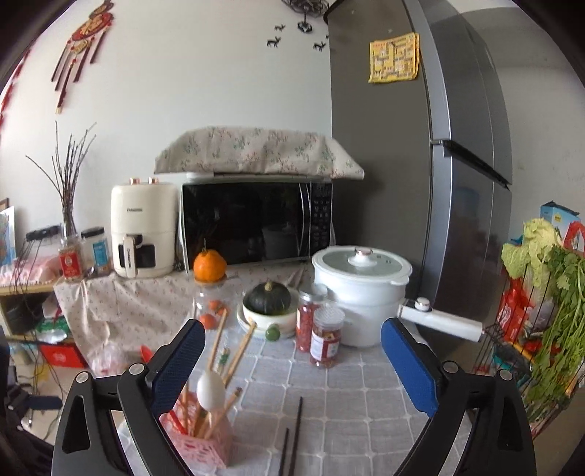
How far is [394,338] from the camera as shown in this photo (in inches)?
3.72

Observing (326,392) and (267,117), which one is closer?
(326,392)

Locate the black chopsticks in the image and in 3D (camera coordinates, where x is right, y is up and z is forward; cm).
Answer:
(297, 433), at (0.4, -26.8, 26.8)

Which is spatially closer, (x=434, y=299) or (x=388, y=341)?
(x=388, y=341)

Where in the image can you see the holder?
[205, 445]

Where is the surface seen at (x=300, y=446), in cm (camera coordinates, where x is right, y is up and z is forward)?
(0.9, -27.6, 24.5)

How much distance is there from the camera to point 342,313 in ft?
1.319

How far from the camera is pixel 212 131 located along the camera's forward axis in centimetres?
48.6

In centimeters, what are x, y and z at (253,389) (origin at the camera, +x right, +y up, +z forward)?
(-7.4, -23.8, 35.5)

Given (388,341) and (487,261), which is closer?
(388,341)

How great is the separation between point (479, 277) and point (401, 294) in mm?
597

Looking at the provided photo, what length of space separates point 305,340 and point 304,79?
42.42 inches

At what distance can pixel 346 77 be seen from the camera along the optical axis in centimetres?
73.1

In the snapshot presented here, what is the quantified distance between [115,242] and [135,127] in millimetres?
494

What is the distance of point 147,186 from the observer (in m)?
0.521

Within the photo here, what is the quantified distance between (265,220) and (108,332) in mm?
638

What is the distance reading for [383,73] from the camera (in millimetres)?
541

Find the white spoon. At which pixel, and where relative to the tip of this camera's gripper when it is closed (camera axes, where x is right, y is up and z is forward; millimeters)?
[210, 390], offset (-92, -108, 73)

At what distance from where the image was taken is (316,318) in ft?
1.287

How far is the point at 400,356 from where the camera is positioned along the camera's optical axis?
8.5 cm
